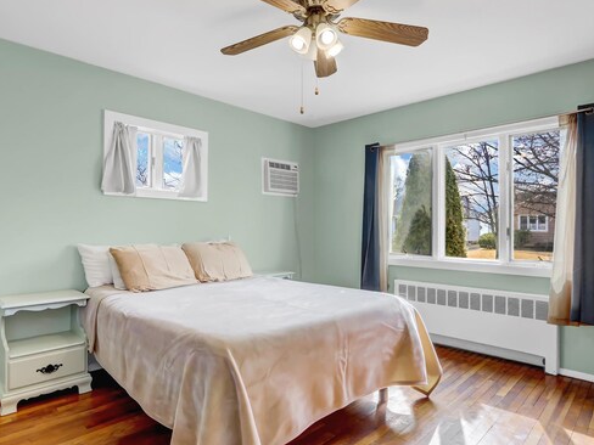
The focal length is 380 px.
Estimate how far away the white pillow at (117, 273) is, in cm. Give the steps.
Edge pixels: (109, 251), (123, 289)
True span ~ 31.8 cm
Span in the image = sqrt((123 - 109)**2 + (289 - 251)**2) = 40 px
Distance from the camera = focal length * true span / span in the image = 380 * 31.8 / 40 = 302.1 cm
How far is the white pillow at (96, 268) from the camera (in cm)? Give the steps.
Edge pixels: (94, 244), (94, 287)
True span ~ 33.8 cm
Span in the image = 287 - 244 = 43 px
Distance from the camera = focal length * true span / span in the image = 380 * 33.8 / 43 = 298.7 cm
